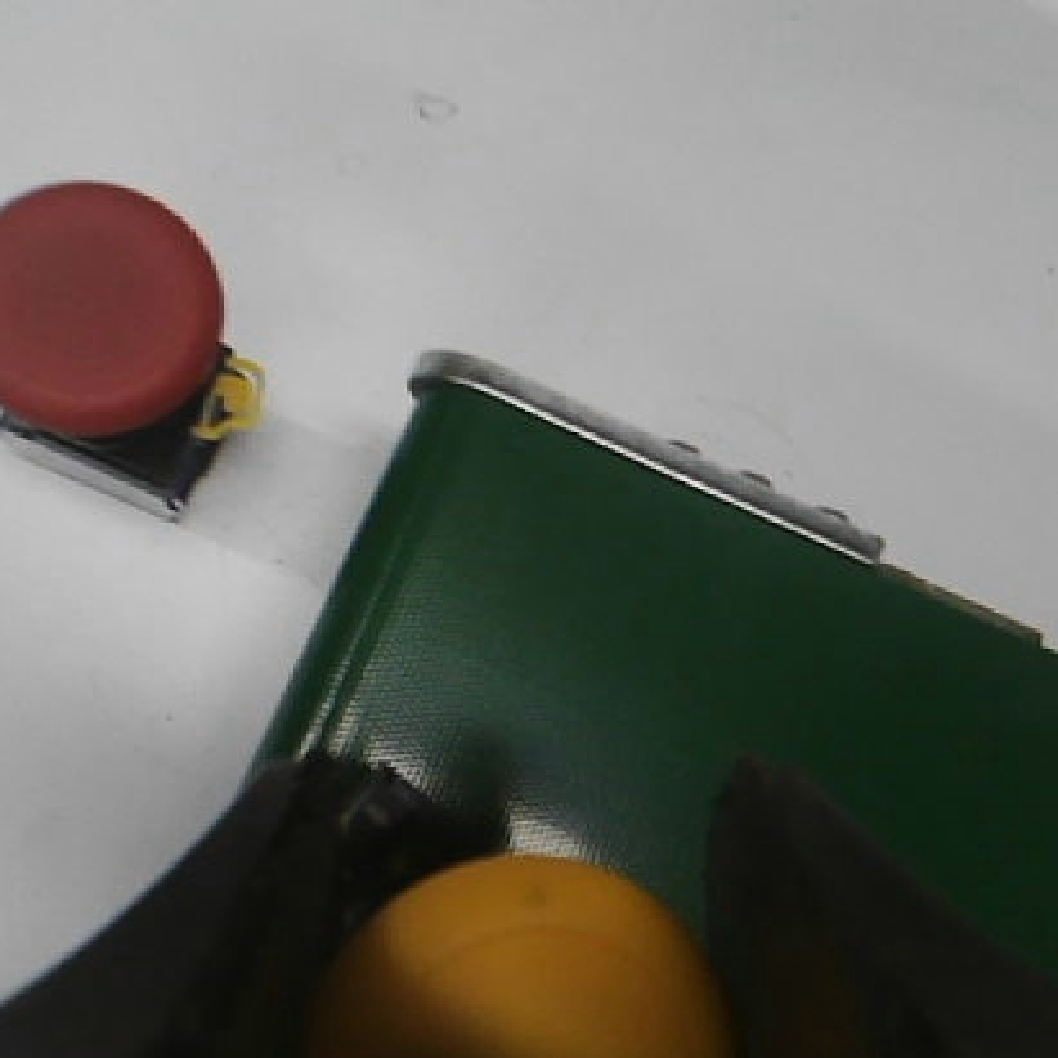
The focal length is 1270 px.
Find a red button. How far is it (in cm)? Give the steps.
Location: (81, 294)
Edge pixels: (86, 184), (86, 436)
Size in pixels = 436 − 184 = 252 px
Actual size ≈ 3.8 cm
Distance = focal length × actual size / size in pixels = 1270 × 3.8 / 252 = 19.2 cm
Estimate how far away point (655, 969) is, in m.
0.106
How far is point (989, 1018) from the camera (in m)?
0.072
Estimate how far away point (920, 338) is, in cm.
30.1
